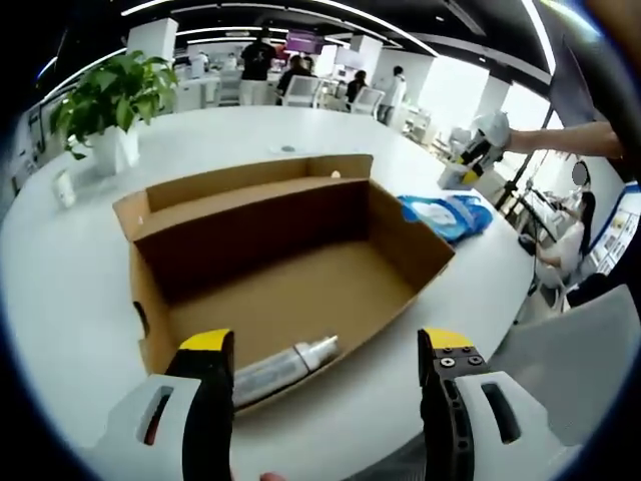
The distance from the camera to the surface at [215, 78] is 201.5 cm.
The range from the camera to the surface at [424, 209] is 36.3 cm.
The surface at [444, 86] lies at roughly 339.8 cm from the camera.
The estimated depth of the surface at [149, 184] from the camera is 30.4 cm.
